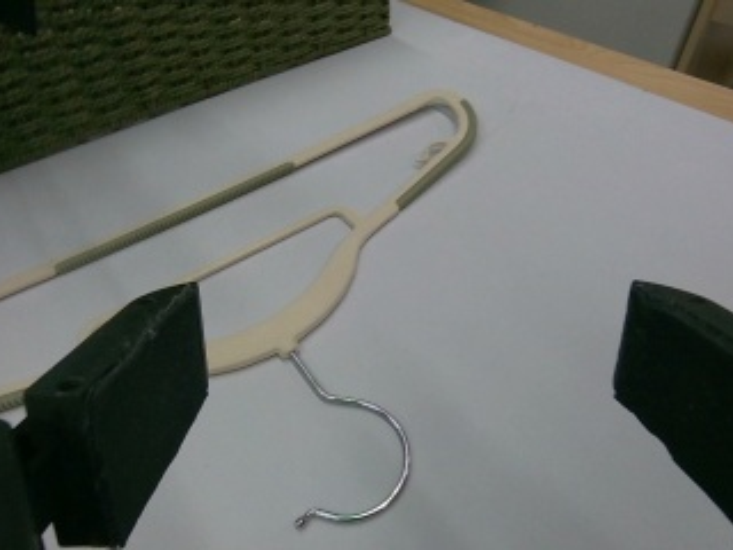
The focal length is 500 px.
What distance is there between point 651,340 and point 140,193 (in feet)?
0.99

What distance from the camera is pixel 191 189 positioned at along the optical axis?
1.027 feet

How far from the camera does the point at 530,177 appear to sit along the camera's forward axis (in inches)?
11.97

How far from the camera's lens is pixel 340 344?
224 mm

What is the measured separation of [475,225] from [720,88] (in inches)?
11.65

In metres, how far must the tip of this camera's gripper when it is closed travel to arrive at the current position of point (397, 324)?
0.12

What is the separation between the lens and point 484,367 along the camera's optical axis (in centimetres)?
21.3

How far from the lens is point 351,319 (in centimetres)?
23.5

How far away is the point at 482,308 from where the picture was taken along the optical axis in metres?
0.23

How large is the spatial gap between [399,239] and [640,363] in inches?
7.35

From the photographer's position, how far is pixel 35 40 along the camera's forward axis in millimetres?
306

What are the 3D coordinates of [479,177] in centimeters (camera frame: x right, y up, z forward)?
(7.0, 6.0, 30.6)

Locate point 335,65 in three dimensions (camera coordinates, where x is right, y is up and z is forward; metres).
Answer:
(-0.027, 0.181, 0.429)

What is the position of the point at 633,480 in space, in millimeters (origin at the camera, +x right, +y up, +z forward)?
(96, -74, 177)

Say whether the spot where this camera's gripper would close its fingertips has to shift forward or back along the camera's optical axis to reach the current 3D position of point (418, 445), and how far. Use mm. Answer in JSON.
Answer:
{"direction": "forward", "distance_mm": 78}

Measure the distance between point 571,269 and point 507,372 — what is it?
73 mm

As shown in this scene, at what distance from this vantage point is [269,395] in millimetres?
208

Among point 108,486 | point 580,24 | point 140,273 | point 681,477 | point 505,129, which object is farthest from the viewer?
point 580,24

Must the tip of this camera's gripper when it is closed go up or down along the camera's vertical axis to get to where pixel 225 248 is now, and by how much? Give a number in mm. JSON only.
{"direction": "up", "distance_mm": 21}

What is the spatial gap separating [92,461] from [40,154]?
354 millimetres

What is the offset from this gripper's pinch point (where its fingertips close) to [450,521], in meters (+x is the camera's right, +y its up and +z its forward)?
(0.020, -0.078, 0.058)

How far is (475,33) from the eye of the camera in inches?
18.35

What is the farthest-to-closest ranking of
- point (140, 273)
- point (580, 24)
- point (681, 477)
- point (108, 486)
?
point (580, 24) > point (140, 273) > point (681, 477) > point (108, 486)

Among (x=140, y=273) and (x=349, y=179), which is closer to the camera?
(x=140, y=273)

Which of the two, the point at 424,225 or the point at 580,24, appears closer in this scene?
the point at 424,225

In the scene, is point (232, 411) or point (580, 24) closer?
point (232, 411)

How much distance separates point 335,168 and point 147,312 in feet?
0.82
